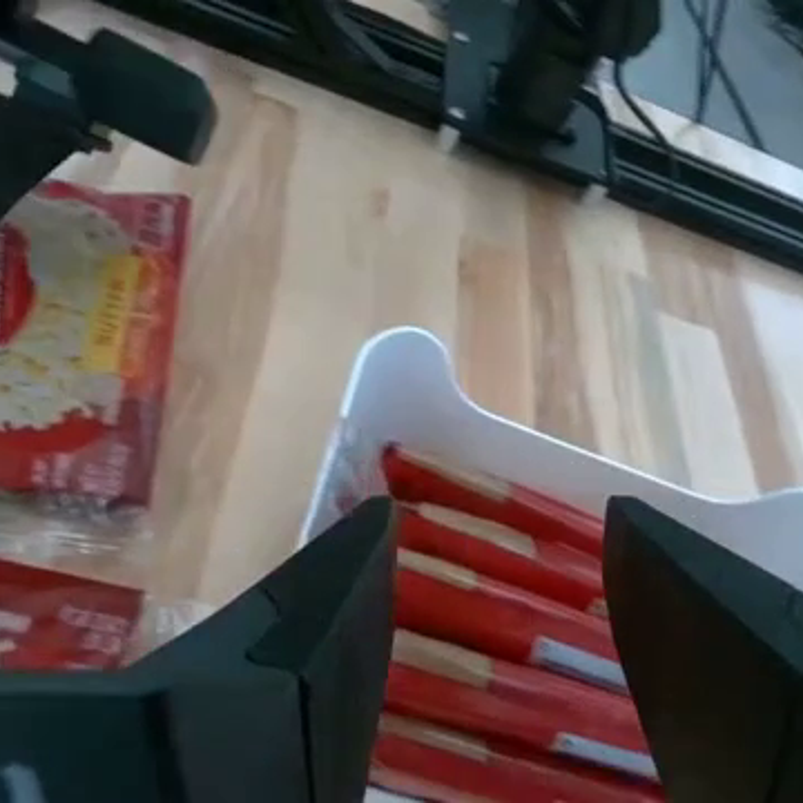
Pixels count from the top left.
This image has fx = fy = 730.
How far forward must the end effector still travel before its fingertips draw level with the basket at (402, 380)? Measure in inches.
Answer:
5.3 inches
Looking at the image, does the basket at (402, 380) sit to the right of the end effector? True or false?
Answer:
false
